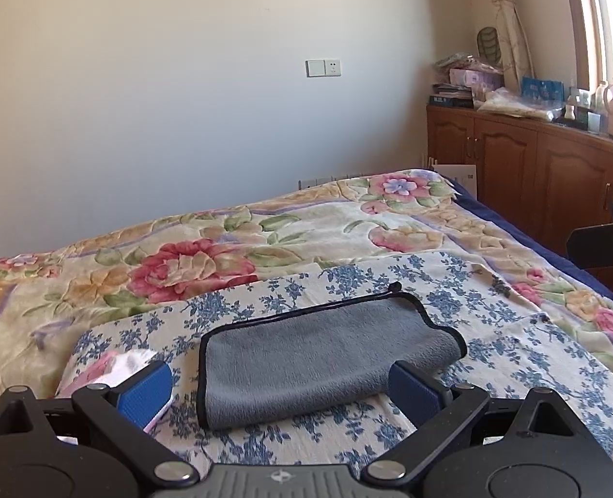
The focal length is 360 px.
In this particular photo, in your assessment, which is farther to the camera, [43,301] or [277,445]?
[43,301]

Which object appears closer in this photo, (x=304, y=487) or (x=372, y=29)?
(x=304, y=487)

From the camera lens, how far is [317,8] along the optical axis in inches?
59.02

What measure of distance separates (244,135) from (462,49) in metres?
1.395

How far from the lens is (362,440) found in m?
0.304

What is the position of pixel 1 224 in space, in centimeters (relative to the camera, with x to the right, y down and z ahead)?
(-156.5, -17.0, 137.0)

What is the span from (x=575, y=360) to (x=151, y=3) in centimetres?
188.4

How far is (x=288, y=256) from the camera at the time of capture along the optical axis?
741mm

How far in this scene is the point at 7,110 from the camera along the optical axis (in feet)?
3.895

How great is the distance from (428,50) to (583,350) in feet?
6.122

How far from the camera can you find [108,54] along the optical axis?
4.235 ft

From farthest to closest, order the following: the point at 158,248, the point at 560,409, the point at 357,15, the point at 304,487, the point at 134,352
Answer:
the point at 357,15 > the point at 158,248 > the point at 134,352 > the point at 560,409 > the point at 304,487

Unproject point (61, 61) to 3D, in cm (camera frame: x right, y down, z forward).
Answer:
(-110.1, -91.0, 121.5)

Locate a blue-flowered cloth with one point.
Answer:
(521, 348)

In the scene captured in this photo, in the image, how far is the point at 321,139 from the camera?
1759mm

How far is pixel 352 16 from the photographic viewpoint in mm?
1554

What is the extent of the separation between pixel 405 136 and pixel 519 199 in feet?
2.467

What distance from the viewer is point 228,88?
1.537 m

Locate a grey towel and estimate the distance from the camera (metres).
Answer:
(317, 357), 0.411 metres
